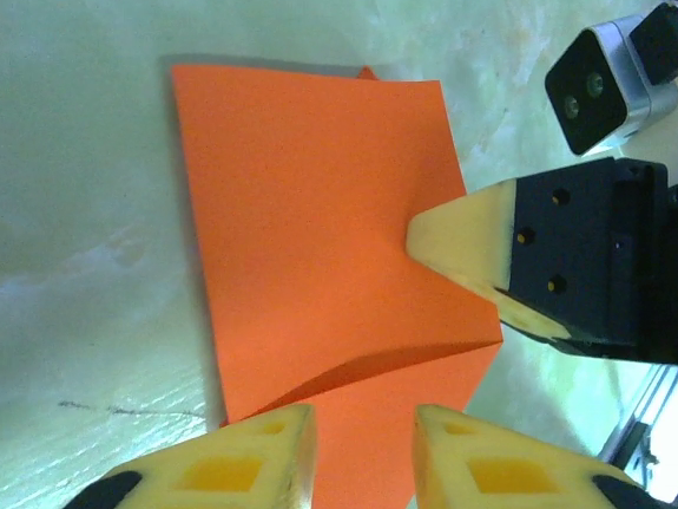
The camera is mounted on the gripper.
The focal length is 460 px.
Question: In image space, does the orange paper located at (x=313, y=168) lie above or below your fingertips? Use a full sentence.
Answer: The orange paper located at (x=313, y=168) appears above the fingertips in the 2D image.

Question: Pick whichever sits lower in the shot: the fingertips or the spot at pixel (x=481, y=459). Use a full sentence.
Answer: The spot at pixel (x=481, y=459) is lower in the shot.

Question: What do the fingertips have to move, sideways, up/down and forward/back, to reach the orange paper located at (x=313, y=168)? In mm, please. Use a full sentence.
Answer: The TCP reaches the orange paper located at (x=313, y=168) after a tool-frame translation of 18 mm left, 23 mm up and 78 mm forward.

